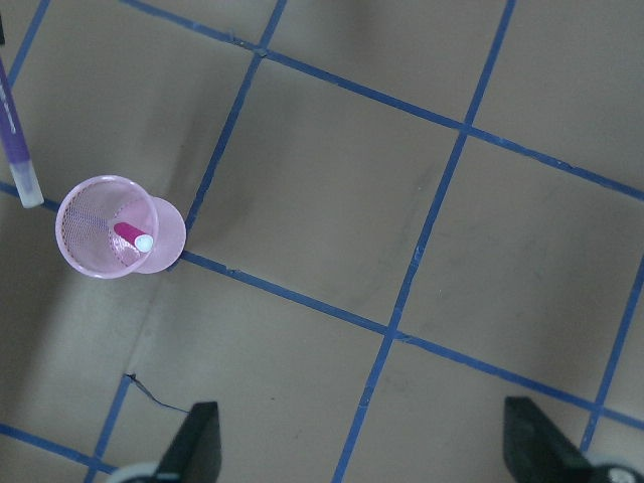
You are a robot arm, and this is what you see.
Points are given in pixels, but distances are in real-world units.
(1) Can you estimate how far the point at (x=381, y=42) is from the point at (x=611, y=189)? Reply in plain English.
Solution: 30.3 cm or so.
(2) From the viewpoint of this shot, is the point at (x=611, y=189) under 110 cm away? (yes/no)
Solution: Yes
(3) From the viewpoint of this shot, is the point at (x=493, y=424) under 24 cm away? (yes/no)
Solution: No
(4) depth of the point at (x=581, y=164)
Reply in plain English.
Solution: I'd estimate 51.8 cm.
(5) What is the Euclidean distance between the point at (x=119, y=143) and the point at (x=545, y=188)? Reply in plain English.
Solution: That's roughly 47.2 cm.
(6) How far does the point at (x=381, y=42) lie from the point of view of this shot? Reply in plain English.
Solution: Roughly 52.3 cm.
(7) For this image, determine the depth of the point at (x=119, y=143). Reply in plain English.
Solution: It's about 51.4 cm away.
